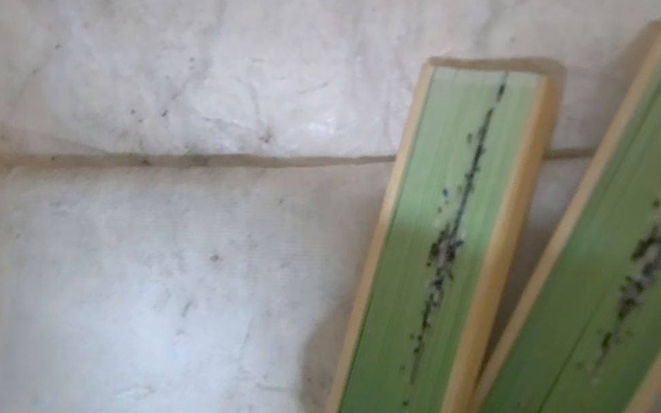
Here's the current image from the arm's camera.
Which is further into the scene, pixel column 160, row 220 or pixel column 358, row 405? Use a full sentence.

Of pixel column 160, row 220 and pixel column 358, row 405, the more remote from the camera is pixel column 160, row 220.

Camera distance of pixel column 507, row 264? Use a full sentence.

From the lens, pixel column 507, row 264 is about 8.8 centimetres away.

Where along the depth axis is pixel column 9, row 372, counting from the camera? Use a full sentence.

The estimated depth of pixel column 9, row 372 from the camera is 13.8 centimetres.

